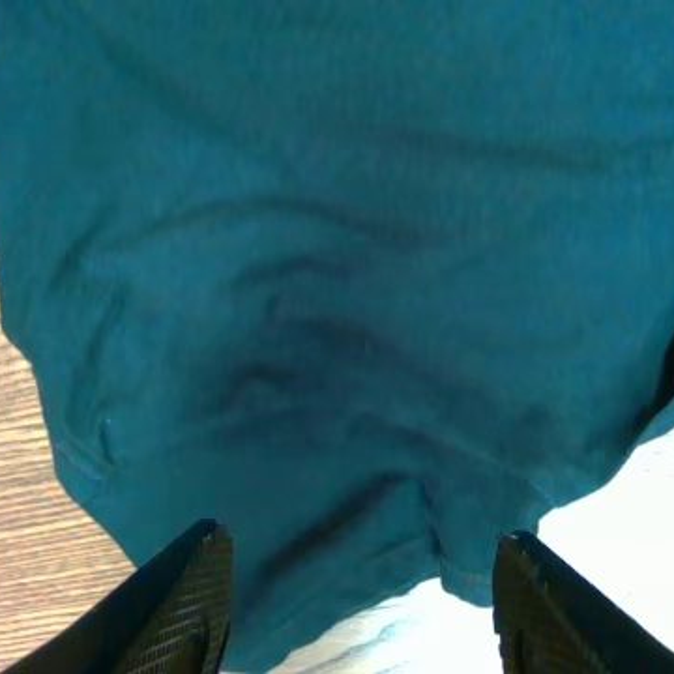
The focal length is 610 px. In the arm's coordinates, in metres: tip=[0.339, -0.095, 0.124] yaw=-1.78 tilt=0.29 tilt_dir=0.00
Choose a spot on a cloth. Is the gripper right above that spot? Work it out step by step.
Cloth: pixel (416, 236)
Spot straight below the gripper: (386, 372)
Error right in the image ≈ 0.009 m
Error up in the image ≈ 0.048 m
Image right, in the arm's axes = (cos(yaw), sin(yaw)) = (cos(-1.78), sin(-1.78)) = (-0.208, -0.978)
Image up, in the arm's axes = (-sin(yaw), cos(yaw)) = (0.978, -0.208)
Move = error right × image right + error up × image up = 0.009 × (-0.208, -0.978) + 0.048 × (0.978, -0.208) = (0.045, -0.019) m
New position = tip + move = (0.339, -0.095) + (0.045, -0.019) = (0.384, -0.114) m
Distance to move = √(0.045² + (-0.019)²) = 0.049 m
Lined up (within 0.02 m)? 0.049 ≥ 0.02, so no
